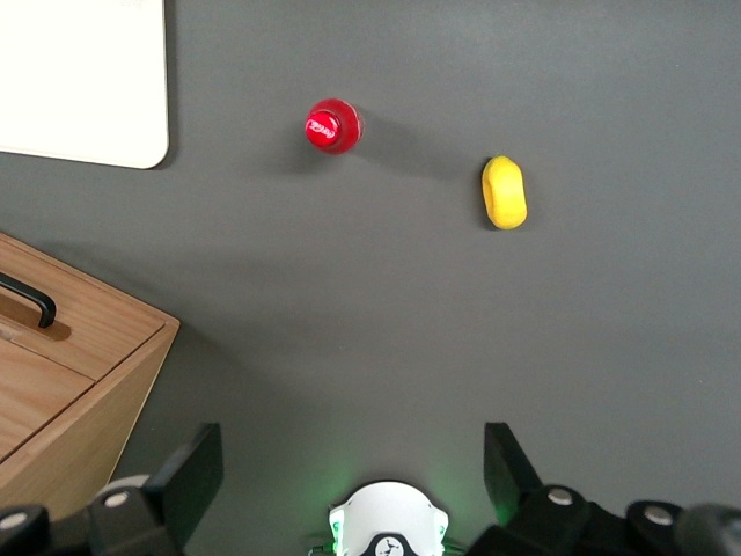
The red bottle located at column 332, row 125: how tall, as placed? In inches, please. I'd say 7.1 in.
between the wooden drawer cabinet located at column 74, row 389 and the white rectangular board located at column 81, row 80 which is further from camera It would be the white rectangular board.
